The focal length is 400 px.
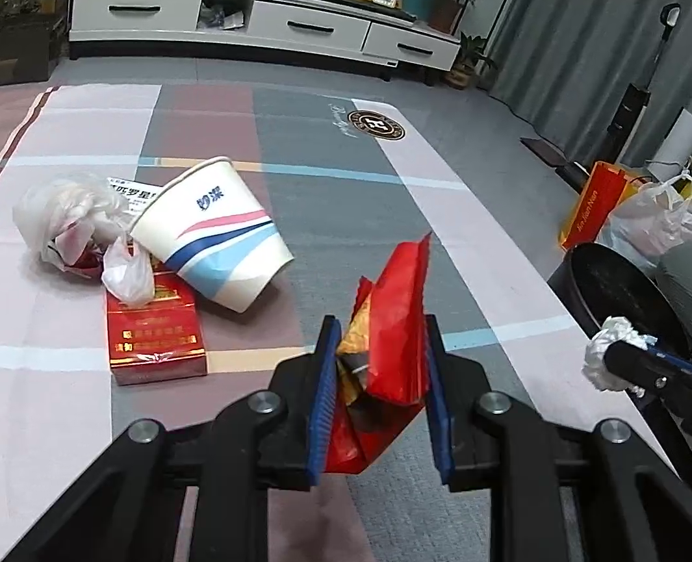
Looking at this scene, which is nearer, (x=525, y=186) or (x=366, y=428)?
(x=366, y=428)

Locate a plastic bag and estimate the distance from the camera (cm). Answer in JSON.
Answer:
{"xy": [68, 219], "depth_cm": 19.3}

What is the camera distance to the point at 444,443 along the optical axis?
7.1 cm

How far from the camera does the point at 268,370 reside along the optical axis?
23.6 centimetres

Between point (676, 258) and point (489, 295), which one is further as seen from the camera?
point (676, 258)

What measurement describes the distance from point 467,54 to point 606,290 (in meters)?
2.305

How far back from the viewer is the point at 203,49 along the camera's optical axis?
1.517m

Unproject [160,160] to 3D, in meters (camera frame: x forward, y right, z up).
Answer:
(0.337, -0.178, 0.108)

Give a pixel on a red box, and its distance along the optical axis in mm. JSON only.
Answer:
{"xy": [154, 332], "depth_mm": 204}

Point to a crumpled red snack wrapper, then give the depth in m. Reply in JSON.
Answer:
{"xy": [394, 323], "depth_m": 0.101}

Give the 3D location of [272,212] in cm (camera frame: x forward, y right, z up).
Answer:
(33.3, -6.3, 5.7)

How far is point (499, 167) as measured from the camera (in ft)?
5.256

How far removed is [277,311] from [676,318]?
1.646 ft

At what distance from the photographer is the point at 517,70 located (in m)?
2.239

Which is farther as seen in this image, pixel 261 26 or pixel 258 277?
pixel 261 26

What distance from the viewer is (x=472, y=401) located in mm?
78

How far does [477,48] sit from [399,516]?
274.6 centimetres

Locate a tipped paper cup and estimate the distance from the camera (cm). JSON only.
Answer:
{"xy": [214, 232], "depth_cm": 22.5}

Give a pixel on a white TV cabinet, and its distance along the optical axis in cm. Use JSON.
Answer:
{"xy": [262, 25], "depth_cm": 150.6}

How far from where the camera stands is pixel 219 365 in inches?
8.98

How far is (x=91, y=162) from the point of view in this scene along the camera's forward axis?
30.6 centimetres

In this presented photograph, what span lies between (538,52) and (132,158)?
2.622 meters
